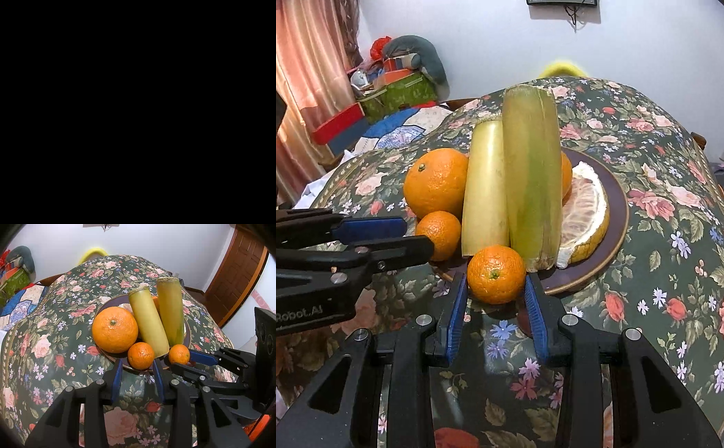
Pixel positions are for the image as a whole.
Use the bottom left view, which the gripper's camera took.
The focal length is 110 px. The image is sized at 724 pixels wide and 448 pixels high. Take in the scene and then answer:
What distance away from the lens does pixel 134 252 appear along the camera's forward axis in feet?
3.45

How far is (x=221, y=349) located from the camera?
0.449 ft

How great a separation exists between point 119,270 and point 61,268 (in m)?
1.17

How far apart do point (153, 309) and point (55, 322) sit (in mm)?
200

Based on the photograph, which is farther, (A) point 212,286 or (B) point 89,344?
(A) point 212,286

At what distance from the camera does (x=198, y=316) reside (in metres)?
0.28

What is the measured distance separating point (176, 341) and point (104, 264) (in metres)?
0.46

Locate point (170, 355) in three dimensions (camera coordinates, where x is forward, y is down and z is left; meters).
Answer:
(0.144, 0.029, -0.046)

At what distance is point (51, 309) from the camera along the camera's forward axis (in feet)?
0.65

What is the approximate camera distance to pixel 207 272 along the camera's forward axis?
1.48 meters

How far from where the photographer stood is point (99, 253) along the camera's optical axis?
915 millimetres

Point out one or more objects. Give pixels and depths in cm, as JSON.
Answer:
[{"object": "large dimpled orange", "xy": [114, 329], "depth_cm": 12.7}, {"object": "small pebbly mandarin", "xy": [140, 355], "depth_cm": 13.0}]

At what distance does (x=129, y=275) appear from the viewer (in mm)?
402

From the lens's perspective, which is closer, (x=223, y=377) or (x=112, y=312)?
(x=112, y=312)

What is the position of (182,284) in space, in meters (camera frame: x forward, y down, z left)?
(1.331, -0.735, -0.644)

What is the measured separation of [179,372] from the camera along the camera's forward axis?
128 millimetres

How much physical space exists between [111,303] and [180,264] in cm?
168.4

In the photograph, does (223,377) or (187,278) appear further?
(187,278)
